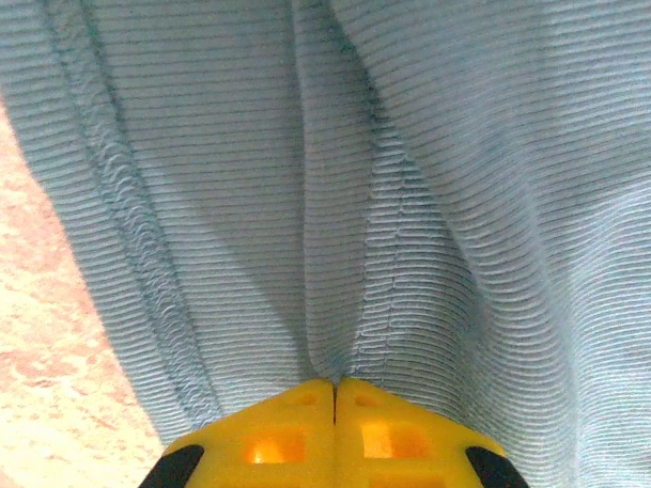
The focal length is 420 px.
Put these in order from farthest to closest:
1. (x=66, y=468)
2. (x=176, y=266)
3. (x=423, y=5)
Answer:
1. (x=66, y=468)
2. (x=176, y=266)
3. (x=423, y=5)

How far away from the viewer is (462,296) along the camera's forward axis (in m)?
0.086

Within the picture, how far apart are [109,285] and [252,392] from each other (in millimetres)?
41

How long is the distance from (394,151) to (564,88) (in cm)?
3.0

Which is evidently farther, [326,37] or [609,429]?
[609,429]

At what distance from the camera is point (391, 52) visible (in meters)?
0.063

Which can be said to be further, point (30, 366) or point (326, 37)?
point (30, 366)

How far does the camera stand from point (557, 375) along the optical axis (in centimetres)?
8.7

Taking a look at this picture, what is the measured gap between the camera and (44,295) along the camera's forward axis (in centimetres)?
8.9

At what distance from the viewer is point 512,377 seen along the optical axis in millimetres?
87

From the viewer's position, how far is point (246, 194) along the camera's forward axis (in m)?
0.079

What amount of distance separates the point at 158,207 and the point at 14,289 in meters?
0.039

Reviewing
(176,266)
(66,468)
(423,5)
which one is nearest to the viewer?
(423,5)

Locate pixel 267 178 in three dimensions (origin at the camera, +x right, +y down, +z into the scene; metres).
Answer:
(-0.011, -0.012, 0.078)

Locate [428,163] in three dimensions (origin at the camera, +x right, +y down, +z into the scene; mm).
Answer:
(17, -14, 71)

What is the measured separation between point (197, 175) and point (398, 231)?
3.9 centimetres

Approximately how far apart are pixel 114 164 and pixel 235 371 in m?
0.052

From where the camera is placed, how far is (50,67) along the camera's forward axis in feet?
0.225

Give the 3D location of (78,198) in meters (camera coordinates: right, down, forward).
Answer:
(-0.045, -0.008, 0.077)

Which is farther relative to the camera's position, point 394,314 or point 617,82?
point 394,314

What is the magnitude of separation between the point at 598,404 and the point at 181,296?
0.104 meters

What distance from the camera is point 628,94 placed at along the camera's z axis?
6.9 centimetres

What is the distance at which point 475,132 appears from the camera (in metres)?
0.069
